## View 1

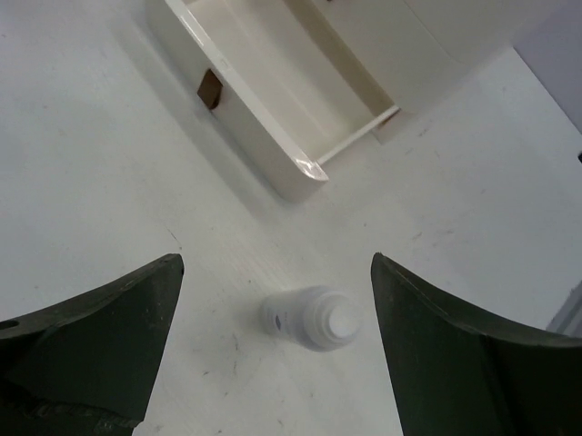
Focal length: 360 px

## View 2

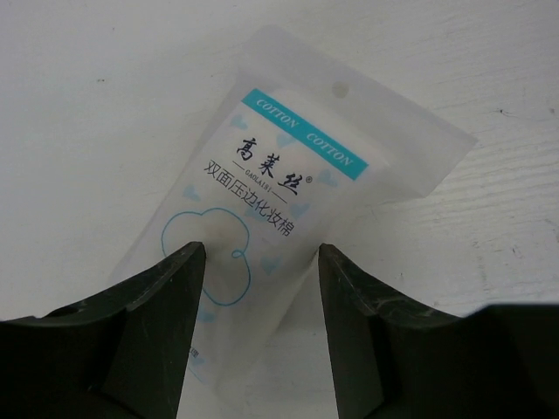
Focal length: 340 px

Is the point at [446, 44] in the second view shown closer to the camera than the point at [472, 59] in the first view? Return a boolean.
true
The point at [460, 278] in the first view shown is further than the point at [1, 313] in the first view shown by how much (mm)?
approx. 117 millimetres
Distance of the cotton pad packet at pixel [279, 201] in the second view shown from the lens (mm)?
approx. 140 millimetres
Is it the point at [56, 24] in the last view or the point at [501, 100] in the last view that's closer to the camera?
the point at [501, 100] in the last view
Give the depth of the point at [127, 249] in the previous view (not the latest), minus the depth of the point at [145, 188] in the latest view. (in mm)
118 millimetres
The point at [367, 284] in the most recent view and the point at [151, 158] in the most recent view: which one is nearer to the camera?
the point at [367, 284] in the most recent view
